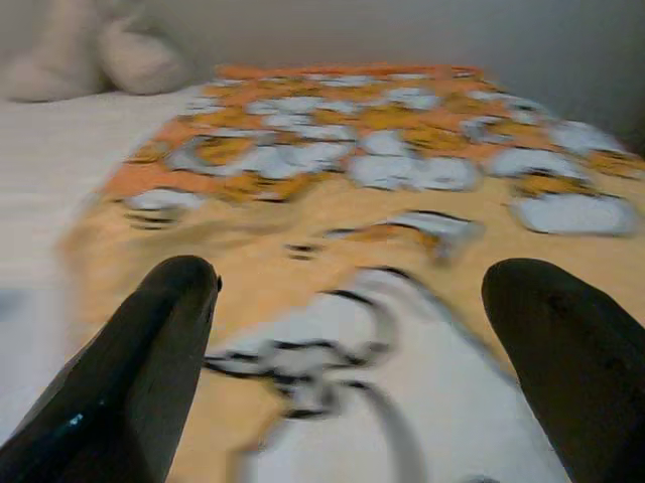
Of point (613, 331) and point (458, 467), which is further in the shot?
point (458, 467)

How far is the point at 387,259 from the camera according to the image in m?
0.352

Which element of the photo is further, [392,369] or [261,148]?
[261,148]

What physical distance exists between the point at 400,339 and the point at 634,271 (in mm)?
257

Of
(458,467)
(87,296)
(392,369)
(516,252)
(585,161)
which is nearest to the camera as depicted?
(458,467)

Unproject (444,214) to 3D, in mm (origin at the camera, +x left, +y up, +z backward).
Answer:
(-138, 27, -458)

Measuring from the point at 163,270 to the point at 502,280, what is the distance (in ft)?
0.251

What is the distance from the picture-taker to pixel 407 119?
803 mm

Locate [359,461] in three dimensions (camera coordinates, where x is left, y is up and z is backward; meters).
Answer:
(-0.018, -0.109, -0.200)

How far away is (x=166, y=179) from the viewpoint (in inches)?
22.96

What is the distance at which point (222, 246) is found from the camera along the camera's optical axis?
1.318ft

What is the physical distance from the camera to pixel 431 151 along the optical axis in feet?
2.096

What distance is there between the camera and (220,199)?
0.513 metres

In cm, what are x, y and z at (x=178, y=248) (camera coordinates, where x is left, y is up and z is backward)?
(13.0, -0.8, -37.1)

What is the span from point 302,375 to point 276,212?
0.845ft

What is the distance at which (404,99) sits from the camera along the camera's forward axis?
925 mm

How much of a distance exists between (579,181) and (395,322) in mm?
398

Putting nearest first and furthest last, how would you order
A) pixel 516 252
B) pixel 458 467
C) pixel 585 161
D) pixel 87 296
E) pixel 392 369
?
1. pixel 458 467
2. pixel 392 369
3. pixel 87 296
4. pixel 516 252
5. pixel 585 161

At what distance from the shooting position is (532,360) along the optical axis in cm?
8.5

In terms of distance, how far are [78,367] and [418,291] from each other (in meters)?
0.253

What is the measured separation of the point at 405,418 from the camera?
0.212m

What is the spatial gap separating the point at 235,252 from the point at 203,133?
0.446 meters

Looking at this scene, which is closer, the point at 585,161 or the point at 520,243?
the point at 520,243
